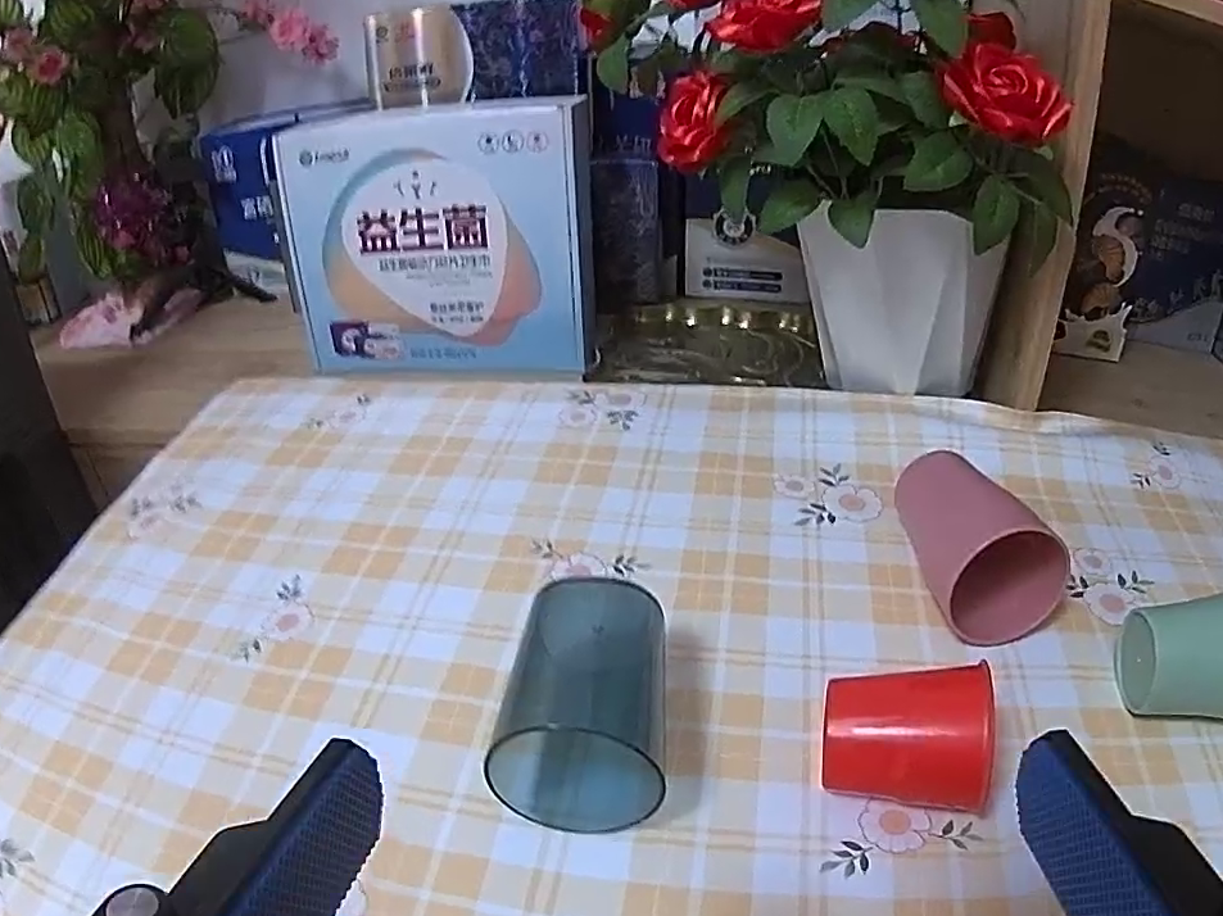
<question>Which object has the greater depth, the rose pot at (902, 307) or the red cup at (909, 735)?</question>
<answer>The rose pot</answer>
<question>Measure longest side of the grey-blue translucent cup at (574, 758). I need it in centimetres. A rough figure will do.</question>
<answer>11 cm</answer>
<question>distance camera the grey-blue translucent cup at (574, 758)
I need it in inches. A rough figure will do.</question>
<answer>13 in</answer>
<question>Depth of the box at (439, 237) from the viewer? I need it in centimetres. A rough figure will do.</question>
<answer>61 cm</answer>
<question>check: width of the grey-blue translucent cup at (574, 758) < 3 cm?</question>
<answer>No</answer>
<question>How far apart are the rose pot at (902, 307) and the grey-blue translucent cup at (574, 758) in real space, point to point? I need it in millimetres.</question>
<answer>386 mm</answer>
